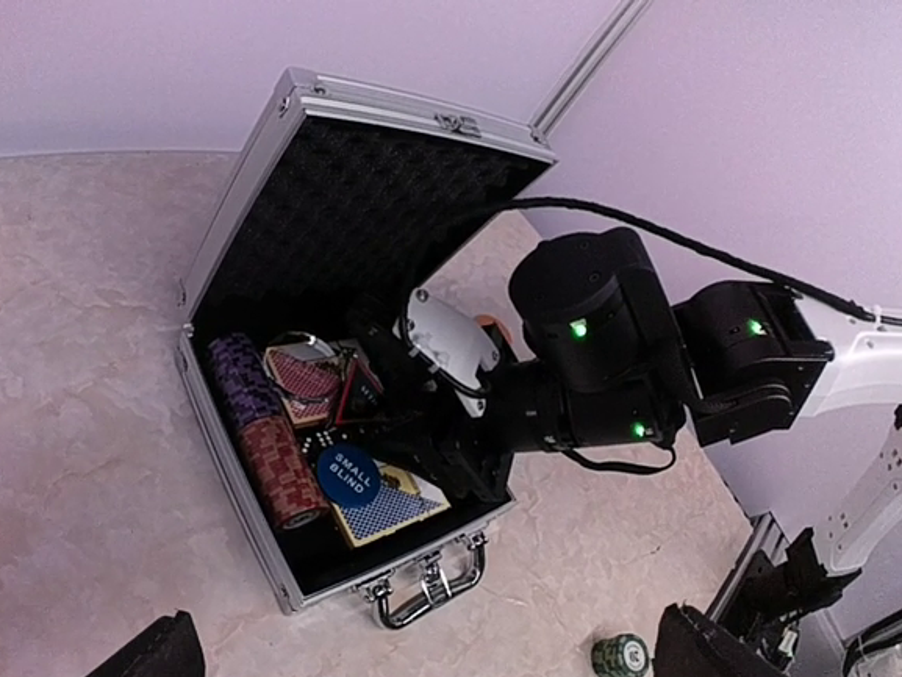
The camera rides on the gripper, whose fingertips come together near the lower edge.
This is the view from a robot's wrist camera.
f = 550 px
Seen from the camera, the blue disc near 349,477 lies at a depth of 0.369 m.
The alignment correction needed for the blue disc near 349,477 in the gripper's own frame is 0.047 m left and 0.137 m down.
